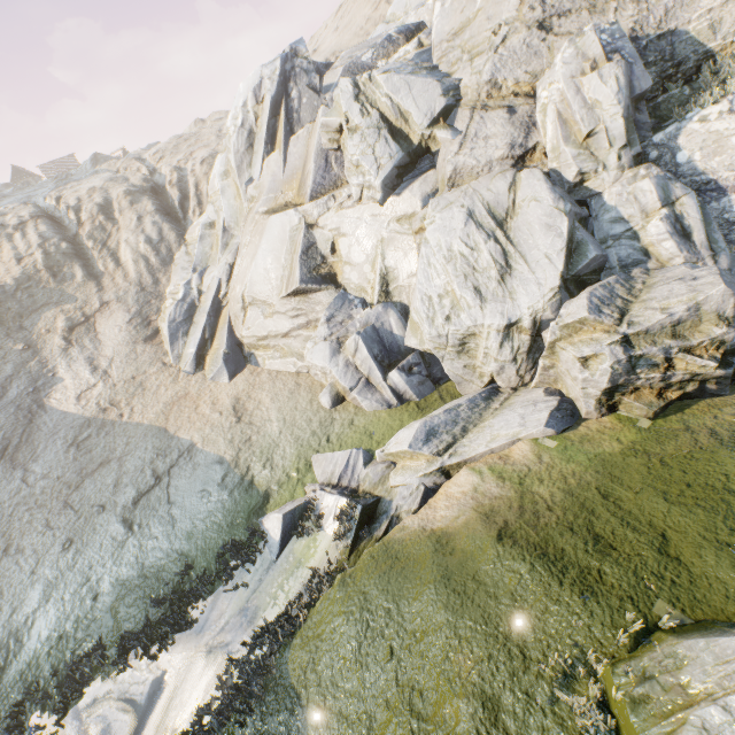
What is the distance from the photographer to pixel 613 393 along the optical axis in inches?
318

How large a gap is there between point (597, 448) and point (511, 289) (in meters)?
4.55

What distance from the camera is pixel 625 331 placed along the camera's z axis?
24.9 feet

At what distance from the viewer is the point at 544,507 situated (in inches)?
279

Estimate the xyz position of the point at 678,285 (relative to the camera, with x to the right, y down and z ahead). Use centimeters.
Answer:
(642, -170, 759)

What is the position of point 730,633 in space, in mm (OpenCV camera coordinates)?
(4223, 3089, 4270)

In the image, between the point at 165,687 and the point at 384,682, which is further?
the point at 165,687

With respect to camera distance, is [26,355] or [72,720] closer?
[72,720]

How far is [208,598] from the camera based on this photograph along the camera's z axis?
935 centimetres

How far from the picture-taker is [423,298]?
11.5 m

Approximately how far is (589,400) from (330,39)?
55.8 meters

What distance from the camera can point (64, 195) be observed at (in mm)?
31766

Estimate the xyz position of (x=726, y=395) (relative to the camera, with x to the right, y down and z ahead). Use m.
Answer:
(7.47, 0.59, 7.65)

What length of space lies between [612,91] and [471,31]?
22.4ft

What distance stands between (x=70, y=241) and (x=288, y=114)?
19.7m

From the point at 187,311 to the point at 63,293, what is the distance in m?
10.2

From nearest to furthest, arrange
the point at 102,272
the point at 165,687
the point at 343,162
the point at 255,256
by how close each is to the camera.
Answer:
the point at 165,687
the point at 343,162
the point at 255,256
the point at 102,272

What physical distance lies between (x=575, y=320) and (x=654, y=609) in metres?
5.39

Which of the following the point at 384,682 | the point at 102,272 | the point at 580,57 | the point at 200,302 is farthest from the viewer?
the point at 102,272

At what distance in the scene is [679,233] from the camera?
9133 millimetres

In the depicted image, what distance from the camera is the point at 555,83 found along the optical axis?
10.5 meters

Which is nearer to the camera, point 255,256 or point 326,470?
point 326,470

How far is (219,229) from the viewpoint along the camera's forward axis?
21000 millimetres
